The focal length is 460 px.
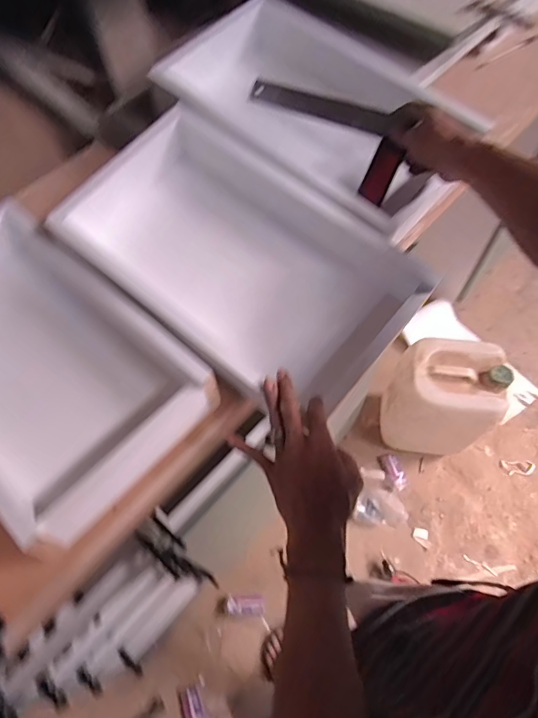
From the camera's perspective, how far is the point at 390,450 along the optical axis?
60.41 inches

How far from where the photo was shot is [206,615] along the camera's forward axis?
4.198ft

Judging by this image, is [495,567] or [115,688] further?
[495,567]

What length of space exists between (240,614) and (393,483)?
611mm

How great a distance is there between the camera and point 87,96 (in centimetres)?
148.8

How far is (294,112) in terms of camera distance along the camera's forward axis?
0.794 metres

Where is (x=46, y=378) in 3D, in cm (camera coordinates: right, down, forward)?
(-29.9, 2.7, 60.1)

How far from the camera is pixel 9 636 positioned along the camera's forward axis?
1.541ft

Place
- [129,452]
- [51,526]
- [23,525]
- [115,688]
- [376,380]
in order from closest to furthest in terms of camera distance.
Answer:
[23,525] < [51,526] < [129,452] < [115,688] < [376,380]

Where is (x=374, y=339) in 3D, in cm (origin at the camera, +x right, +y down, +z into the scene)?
(15.3, -2.8, 67.9)

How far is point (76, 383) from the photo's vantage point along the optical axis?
1.973 ft

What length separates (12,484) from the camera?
0.526 metres

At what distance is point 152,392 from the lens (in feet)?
1.964

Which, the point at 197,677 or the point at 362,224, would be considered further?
the point at 197,677

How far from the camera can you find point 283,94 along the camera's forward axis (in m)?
0.793

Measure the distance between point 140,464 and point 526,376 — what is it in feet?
5.233

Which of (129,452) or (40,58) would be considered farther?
(40,58)

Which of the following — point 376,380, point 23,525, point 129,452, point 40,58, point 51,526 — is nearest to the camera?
point 23,525

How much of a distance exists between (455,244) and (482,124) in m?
1.056

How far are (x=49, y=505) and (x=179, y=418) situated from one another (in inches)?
7.24

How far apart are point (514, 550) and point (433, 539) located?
245mm

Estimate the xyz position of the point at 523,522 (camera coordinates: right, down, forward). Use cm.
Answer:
(79.4, 51.1, 144.4)

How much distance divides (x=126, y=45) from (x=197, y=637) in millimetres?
1844
